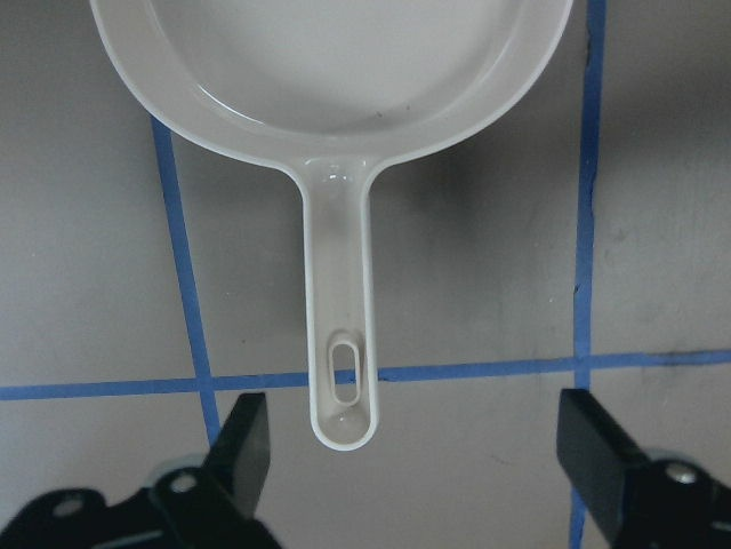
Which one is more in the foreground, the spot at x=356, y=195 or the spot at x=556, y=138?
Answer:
spot at x=356, y=195
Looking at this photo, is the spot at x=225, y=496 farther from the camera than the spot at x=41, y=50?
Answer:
no
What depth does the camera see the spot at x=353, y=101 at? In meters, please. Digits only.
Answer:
0.292
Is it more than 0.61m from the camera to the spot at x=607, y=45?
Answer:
no
